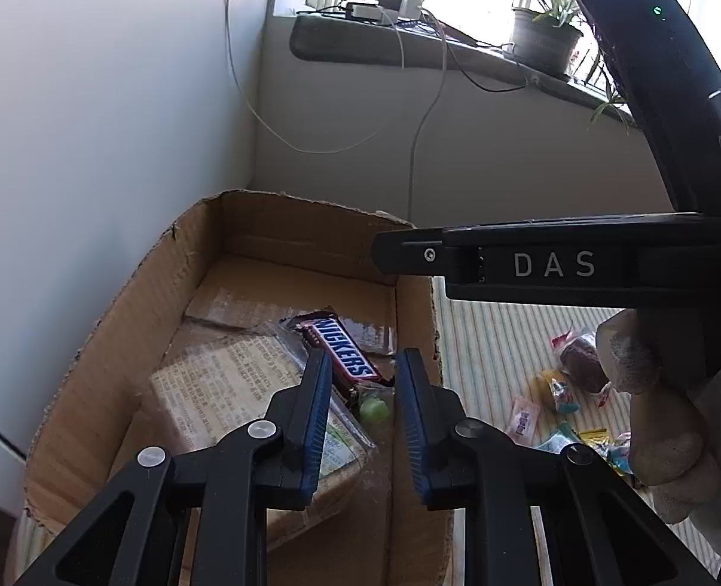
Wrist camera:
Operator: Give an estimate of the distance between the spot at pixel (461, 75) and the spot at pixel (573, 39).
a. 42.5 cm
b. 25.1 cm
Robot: b
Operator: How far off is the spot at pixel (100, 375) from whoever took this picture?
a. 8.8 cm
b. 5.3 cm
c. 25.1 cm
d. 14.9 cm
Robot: d
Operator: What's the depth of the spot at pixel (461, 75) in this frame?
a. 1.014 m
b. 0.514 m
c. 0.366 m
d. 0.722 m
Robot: b
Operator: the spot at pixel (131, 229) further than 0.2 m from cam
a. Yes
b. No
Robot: a
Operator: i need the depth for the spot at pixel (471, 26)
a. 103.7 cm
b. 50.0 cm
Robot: a
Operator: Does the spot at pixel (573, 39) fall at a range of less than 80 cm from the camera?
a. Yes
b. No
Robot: a
